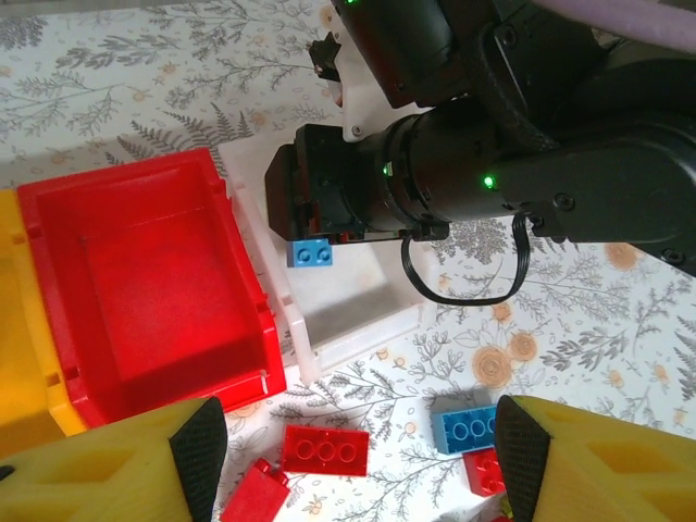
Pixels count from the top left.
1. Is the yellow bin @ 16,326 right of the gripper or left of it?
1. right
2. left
2
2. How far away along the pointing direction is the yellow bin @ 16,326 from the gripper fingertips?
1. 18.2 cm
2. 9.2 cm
1
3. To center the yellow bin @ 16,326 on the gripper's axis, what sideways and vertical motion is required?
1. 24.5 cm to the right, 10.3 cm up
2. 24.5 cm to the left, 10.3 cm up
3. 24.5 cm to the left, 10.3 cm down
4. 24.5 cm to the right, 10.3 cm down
3
